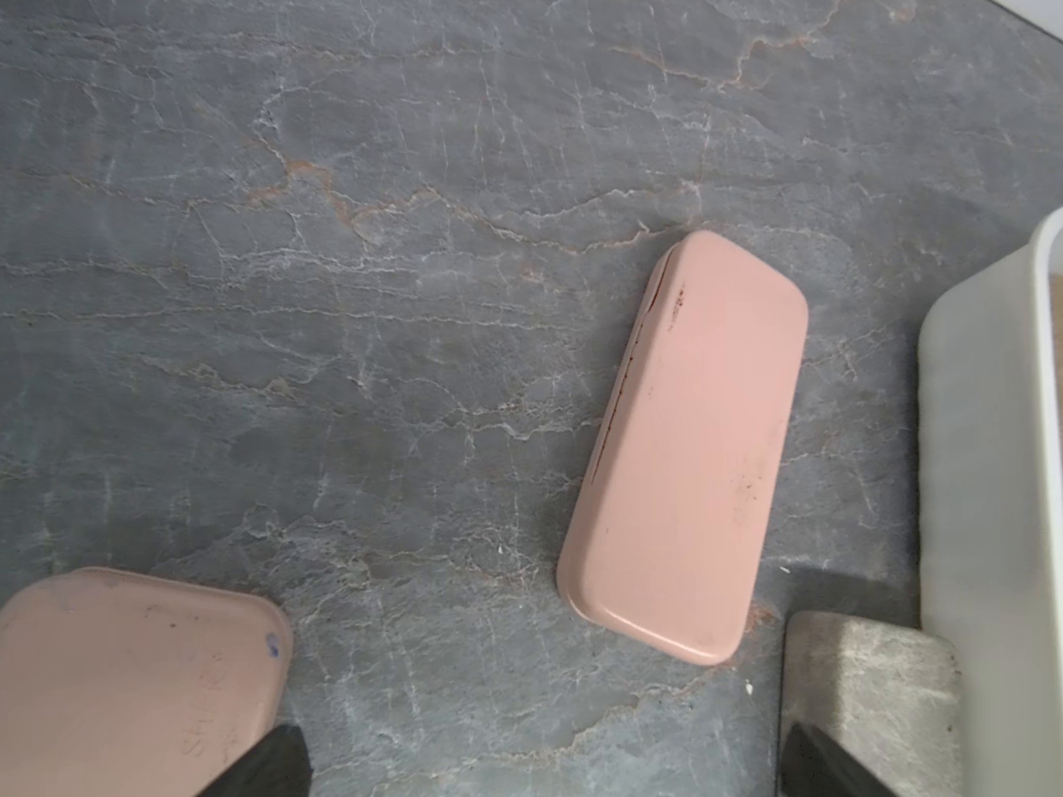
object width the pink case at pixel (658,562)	73 millimetres
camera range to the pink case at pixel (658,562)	188 millimetres
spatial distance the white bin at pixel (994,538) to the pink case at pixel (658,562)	156 millimetres
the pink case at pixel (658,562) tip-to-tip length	160 millimetres
